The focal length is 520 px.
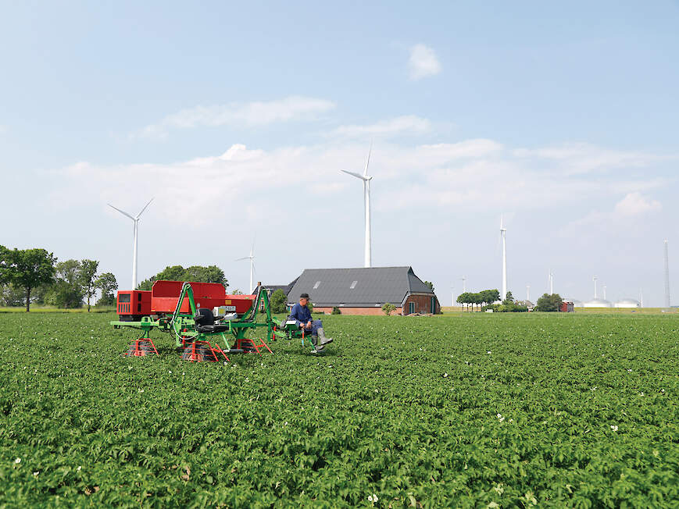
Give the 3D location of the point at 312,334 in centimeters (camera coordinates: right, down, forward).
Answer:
(-94, 274, 1785)

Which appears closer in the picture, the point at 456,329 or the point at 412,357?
the point at 412,357

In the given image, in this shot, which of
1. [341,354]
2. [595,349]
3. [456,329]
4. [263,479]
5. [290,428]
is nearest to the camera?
[263,479]

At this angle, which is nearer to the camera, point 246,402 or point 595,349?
point 246,402

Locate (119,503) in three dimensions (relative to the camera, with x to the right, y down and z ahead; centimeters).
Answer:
(-245, 278, 578)

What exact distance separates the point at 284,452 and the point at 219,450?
92cm

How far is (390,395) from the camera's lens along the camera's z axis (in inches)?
430

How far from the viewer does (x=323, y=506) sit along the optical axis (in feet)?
18.8

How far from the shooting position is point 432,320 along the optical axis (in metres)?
51.1

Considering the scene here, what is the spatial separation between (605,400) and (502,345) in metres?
11.9

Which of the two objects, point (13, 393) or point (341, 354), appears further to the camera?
point (341, 354)

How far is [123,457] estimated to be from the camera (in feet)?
23.3

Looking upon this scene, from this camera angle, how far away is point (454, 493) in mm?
6227

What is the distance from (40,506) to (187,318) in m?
11.6

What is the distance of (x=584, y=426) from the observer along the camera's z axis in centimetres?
910

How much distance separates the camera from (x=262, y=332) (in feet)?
90.7

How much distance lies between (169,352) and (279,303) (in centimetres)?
4468

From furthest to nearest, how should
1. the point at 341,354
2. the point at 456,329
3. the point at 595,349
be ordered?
the point at 456,329, the point at 595,349, the point at 341,354

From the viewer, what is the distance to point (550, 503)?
6.04 m

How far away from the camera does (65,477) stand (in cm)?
641

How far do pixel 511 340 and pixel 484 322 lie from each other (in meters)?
22.6

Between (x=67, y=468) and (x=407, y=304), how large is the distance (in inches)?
2826

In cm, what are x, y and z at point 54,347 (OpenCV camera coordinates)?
(-1138, 374, 2064)
